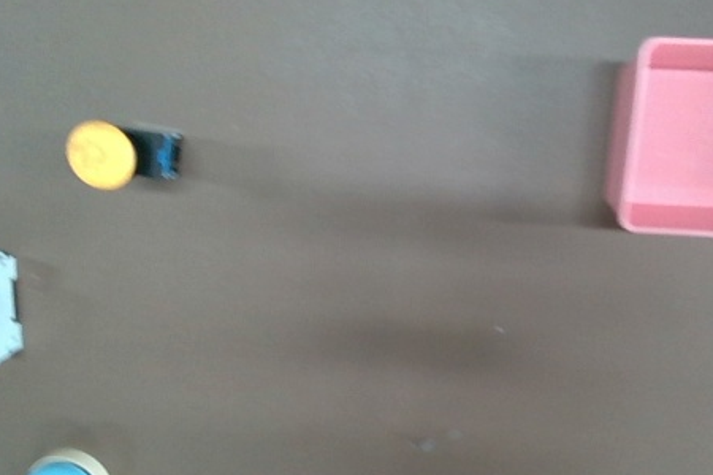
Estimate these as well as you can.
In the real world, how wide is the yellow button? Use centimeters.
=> 4 centimeters wide.
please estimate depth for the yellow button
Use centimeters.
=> Roughly 35 centimeters from the viewpoint.
